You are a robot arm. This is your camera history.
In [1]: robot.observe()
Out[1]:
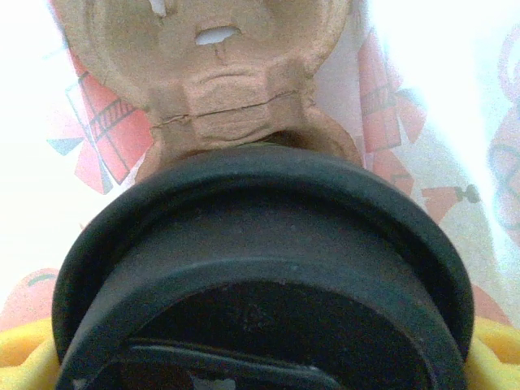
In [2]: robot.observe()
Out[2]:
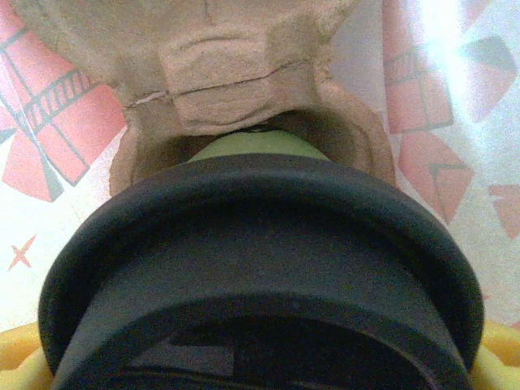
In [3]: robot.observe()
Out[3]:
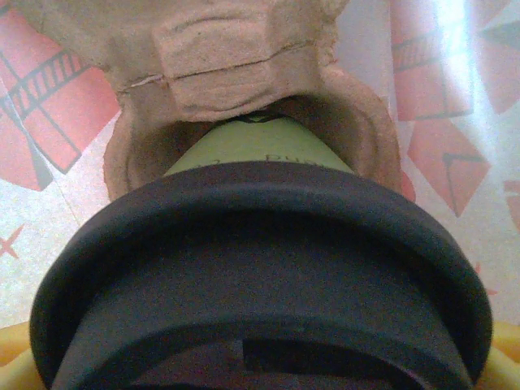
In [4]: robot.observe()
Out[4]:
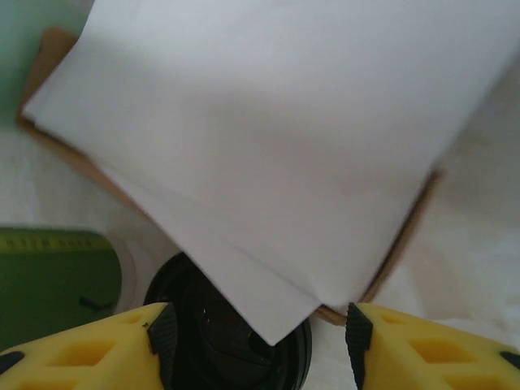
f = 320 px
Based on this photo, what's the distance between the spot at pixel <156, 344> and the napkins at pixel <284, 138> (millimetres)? 87
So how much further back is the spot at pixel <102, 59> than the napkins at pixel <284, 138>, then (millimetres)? 45
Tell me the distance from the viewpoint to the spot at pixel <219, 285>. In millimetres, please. 114
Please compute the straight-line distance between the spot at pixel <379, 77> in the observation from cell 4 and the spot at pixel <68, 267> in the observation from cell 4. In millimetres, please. 174
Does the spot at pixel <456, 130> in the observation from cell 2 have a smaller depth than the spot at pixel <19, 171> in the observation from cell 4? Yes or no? Yes
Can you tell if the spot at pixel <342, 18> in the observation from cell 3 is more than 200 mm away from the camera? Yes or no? No
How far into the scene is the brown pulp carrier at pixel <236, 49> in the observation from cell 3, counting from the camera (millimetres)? 95
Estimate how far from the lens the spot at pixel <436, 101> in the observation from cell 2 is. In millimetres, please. 145
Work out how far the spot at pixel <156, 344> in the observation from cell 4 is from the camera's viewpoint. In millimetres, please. 79
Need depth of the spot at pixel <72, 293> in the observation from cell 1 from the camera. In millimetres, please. 70
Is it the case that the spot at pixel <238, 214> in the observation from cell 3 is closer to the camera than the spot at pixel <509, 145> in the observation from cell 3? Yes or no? Yes
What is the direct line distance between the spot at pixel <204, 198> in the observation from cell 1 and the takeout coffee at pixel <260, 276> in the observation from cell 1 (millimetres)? 22
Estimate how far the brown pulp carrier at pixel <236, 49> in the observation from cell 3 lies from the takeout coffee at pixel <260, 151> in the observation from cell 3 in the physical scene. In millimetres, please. 38
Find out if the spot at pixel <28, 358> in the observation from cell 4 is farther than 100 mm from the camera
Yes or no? No
